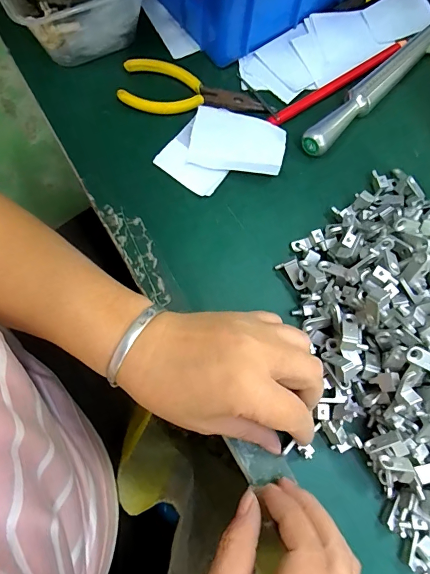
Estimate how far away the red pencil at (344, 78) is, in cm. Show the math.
Edge pixels: (270, 122), (405, 43)
True size across the line of sight ~ 13.3 cm
Size in the image = sqrt((405 - 270)**2 + (122 - 43)**2) = 156 px
Focal length ~ 380 px
Distance = focal length * true size / size in the image = 380 * 13.3 / 156 = 32.4 cm
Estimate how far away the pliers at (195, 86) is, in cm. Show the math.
Edge pixels: (125, 70), (263, 104)
True size across the line of sight ~ 11.7 cm
Size in the image = sqrt((263 - 125)**2 + (104 - 70)**2) = 142 px
Distance = focal length * true size / size in the image = 380 * 11.7 / 142 = 31.3 cm
